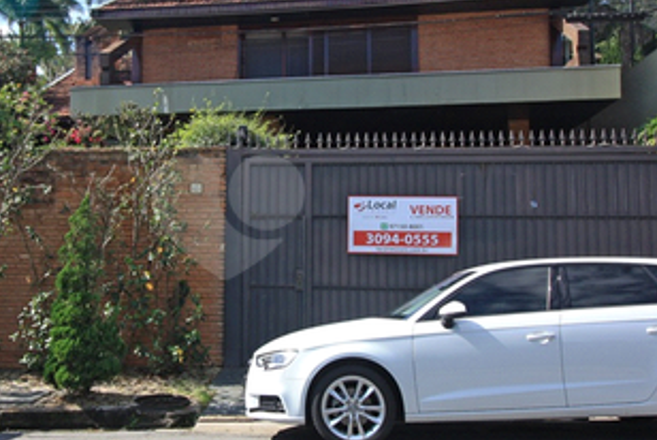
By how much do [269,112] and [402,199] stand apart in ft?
31.6

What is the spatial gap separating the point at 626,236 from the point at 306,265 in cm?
403

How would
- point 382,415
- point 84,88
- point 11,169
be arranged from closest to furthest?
point 382,415 < point 11,169 < point 84,88

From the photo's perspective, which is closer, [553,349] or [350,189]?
[553,349]

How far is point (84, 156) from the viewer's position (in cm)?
1134

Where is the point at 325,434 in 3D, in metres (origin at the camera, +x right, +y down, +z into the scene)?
(-0.04, 1.78, 7.25)

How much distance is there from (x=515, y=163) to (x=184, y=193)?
14.1ft

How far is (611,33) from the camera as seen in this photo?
3586 centimetres

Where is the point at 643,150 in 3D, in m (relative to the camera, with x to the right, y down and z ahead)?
(3.91, -0.87, 11.44)

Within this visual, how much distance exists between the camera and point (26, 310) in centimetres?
1108

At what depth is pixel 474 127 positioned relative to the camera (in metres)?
22.6

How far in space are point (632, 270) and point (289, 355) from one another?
3.06 meters

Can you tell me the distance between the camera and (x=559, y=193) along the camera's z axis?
37.5ft

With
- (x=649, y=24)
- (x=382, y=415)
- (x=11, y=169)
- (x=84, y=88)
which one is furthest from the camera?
(x=649, y=24)

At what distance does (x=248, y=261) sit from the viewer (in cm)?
1143

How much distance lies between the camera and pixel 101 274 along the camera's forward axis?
10527mm

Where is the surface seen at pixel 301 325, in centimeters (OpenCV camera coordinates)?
(-36, 138, 1136)

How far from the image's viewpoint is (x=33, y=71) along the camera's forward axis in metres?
32.1

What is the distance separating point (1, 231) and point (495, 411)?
22.5ft

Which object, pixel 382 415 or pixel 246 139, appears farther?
pixel 246 139

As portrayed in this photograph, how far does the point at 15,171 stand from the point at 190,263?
263 cm

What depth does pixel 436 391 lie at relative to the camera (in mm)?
7297
